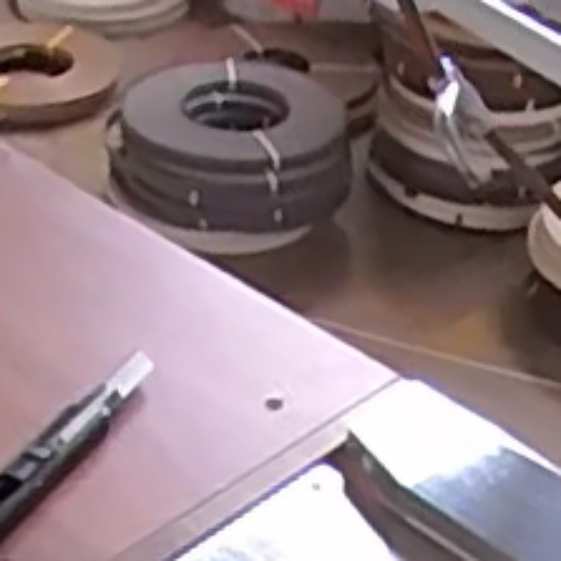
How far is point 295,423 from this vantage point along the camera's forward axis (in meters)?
0.859

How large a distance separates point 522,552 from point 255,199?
1.909 m

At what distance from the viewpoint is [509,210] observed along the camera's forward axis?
113.01 inches

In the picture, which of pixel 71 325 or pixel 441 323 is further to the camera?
pixel 441 323

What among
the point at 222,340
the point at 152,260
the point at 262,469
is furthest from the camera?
the point at 152,260

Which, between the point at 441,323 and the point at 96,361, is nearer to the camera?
the point at 96,361

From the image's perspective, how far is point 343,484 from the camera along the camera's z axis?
0.828 m

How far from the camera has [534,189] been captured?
9.320 ft

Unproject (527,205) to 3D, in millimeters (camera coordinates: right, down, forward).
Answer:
(507, -155, 2882)

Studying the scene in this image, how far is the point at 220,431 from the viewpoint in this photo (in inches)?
33.35

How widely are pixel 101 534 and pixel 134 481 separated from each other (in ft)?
0.153

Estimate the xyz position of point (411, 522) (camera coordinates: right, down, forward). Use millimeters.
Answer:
(74, 137, 801)

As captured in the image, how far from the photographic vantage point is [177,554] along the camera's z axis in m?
0.757

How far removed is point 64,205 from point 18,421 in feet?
0.941

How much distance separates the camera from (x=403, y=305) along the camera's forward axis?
9.582 ft

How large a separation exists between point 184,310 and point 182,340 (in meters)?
0.040

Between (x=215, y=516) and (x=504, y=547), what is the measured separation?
0.523ft

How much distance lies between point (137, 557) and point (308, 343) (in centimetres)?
20.9

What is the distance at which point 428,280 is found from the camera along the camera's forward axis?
2961 mm

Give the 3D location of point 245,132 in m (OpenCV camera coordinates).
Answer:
(-0.071, -0.303, 2.908)

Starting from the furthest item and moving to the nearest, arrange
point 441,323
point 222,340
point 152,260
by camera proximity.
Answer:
point 441,323 → point 152,260 → point 222,340

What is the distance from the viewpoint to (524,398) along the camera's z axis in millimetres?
2375
